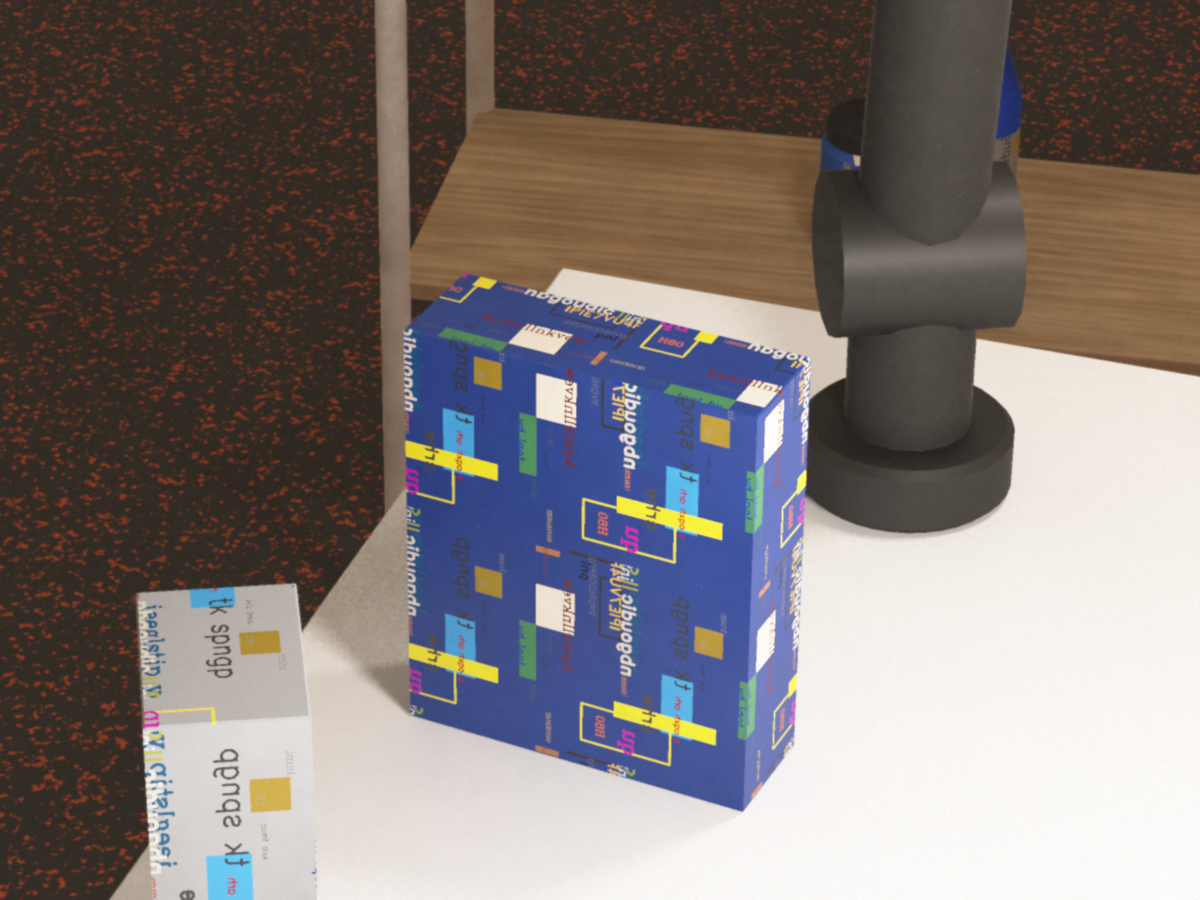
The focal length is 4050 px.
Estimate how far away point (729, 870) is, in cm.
170.2
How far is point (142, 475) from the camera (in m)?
3.127
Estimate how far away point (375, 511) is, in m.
3.086
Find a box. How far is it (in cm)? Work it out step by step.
Location: (605, 537)
Edges: (589, 767), (609, 308)
Span in the image = √((609 − 589)² + (767 − 308)²) = 459 px
Physical span ≈ 20.6 cm
Distance = focal length × physical span / span in the image = 4050 × 20.6 / 459 = 181.8 cm
